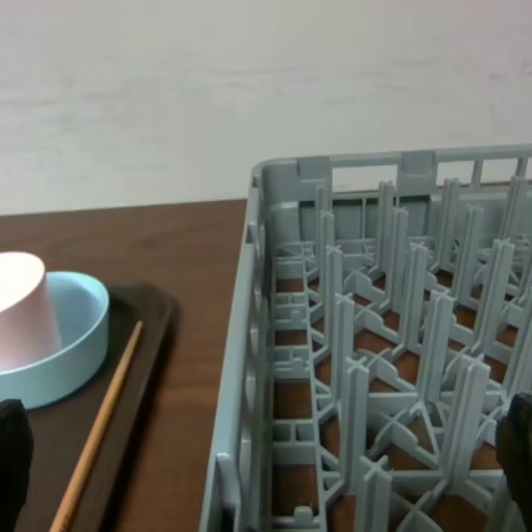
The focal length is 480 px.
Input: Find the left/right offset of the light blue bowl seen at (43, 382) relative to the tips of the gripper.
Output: Left: 13.9 centimetres.
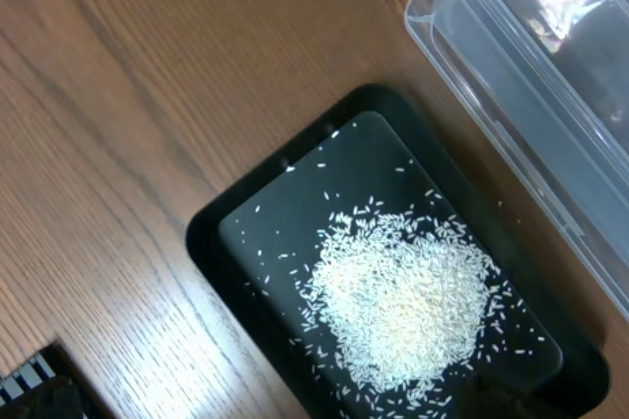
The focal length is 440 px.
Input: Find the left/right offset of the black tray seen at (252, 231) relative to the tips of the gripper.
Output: Left: 1.0 centimetres.
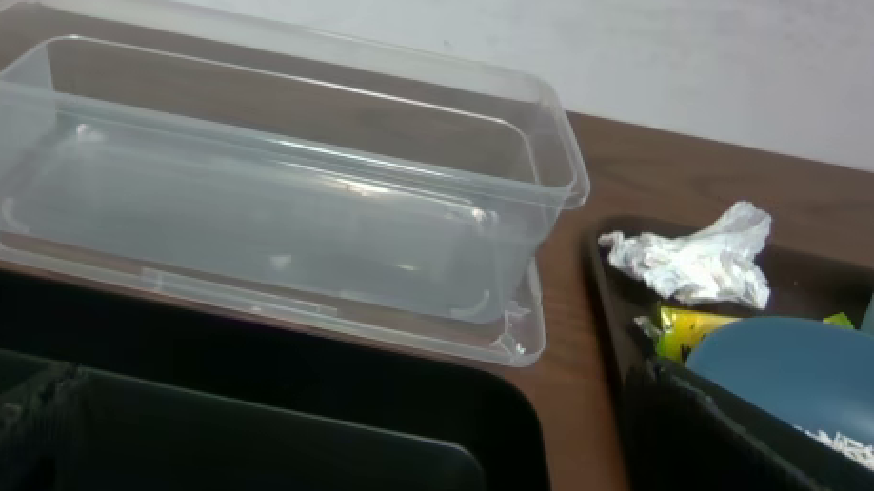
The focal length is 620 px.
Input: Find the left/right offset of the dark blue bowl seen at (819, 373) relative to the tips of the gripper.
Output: Right: 23.4 centimetres.
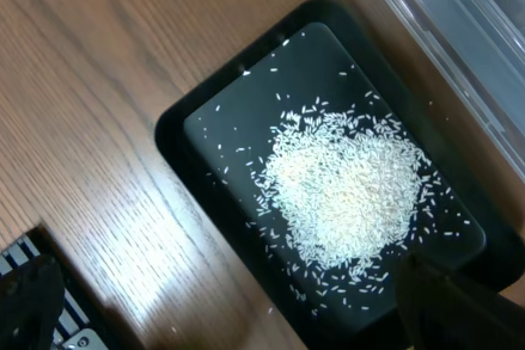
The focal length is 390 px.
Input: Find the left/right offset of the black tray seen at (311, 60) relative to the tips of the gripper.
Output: Right: 7.6 centimetres.
